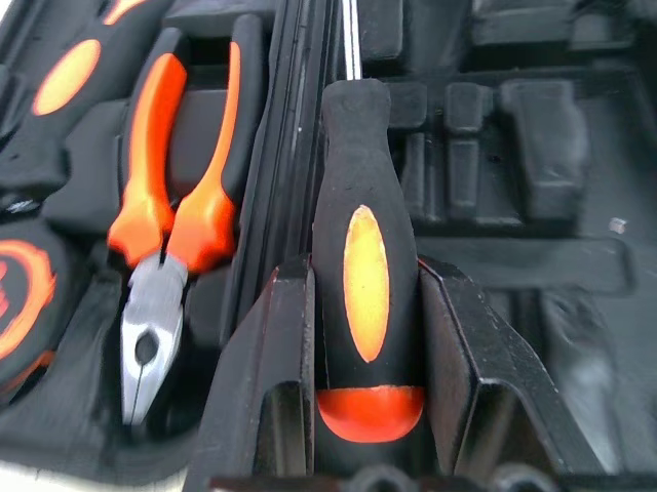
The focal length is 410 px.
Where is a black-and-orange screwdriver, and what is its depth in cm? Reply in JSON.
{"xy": [354, 256], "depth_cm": 7.8}
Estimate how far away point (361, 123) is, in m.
0.10
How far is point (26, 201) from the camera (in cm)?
14.7
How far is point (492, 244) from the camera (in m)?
0.12
